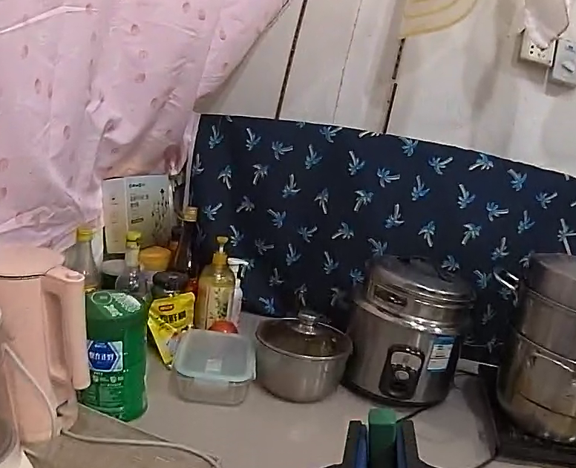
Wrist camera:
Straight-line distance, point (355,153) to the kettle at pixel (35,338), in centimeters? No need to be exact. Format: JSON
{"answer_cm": 79}
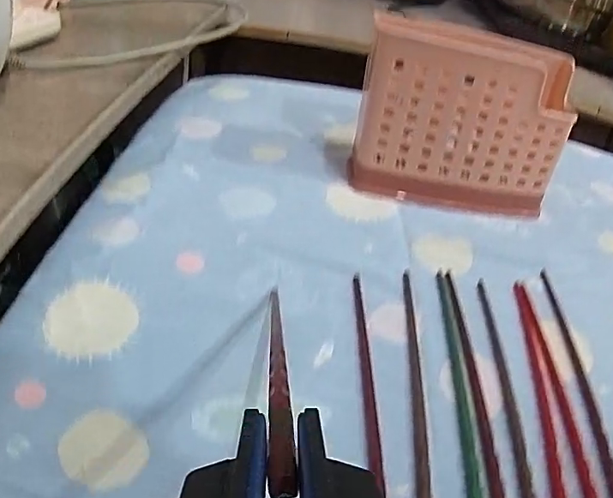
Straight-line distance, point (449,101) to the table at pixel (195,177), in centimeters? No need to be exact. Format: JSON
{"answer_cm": 22}
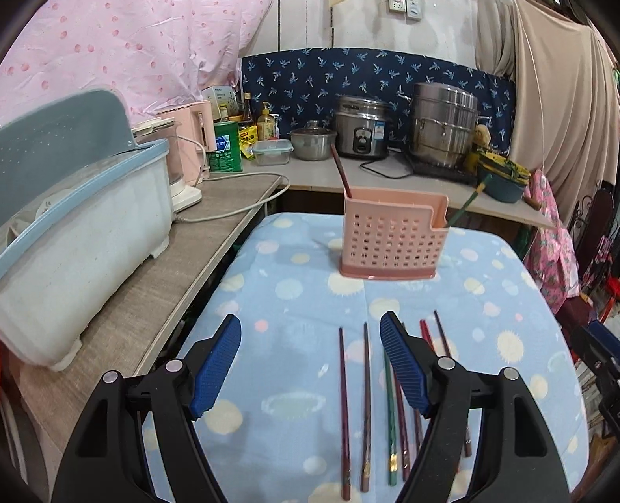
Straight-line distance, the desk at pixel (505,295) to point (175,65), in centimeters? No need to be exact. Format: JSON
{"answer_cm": 112}
